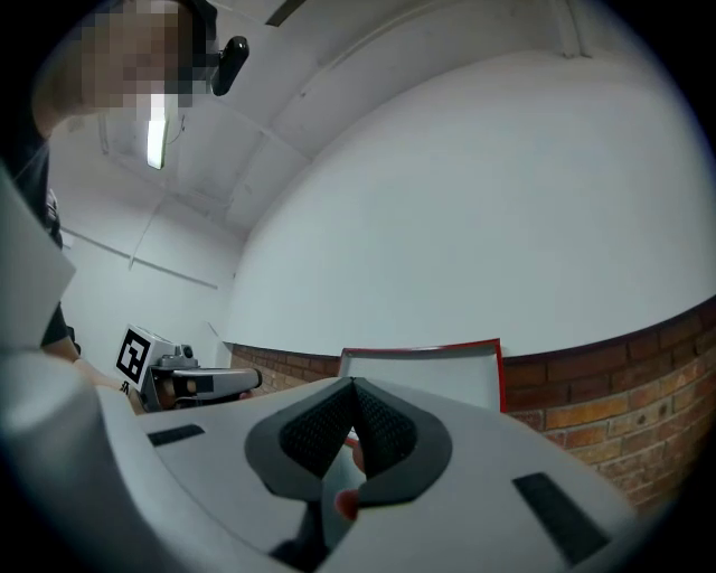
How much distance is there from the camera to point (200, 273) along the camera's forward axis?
191.1cm

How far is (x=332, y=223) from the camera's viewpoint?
0.759 meters

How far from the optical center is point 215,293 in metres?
2.014

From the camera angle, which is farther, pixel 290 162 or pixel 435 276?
pixel 290 162

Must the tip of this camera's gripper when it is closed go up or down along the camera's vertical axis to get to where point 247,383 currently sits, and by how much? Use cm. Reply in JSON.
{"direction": "down", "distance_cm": 6.2}

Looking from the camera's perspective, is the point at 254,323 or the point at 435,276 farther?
the point at 254,323

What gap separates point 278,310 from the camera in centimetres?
86.9

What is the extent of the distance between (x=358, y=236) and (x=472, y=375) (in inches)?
21.11

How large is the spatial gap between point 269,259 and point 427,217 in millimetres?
1237

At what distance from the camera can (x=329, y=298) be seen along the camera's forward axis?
0.608 metres

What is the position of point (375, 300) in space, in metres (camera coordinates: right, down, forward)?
(0.048, 0.035, 0.469)

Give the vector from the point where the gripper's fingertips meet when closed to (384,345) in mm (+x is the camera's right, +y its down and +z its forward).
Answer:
(73, 90, 302)

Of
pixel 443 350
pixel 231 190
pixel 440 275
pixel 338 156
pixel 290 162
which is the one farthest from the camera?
pixel 231 190

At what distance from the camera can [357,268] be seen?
0.557 metres

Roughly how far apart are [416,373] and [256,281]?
4.731 feet

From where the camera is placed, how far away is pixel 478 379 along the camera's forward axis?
0.238 metres

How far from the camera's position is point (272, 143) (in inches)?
50.21

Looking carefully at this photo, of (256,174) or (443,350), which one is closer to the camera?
(443,350)

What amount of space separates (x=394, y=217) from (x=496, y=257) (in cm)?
32.5

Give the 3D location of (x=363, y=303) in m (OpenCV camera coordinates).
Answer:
(0.015, 0.047, 0.497)

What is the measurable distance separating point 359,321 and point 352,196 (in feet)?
1.879

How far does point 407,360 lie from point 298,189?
5.342 ft

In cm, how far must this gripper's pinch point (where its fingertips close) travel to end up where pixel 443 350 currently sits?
27.3

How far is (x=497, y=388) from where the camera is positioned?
21.0 centimetres

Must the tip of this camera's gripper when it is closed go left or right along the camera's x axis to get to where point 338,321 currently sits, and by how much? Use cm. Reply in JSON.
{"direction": "left", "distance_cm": 5.7}

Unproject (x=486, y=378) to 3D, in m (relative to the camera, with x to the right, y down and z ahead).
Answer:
(0.221, 0.156, 0.230)

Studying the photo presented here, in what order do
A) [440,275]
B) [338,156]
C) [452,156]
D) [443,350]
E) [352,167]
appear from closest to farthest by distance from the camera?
1. [443,350]
2. [440,275]
3. [452,156]
4. [352,167]
5. [338,156]
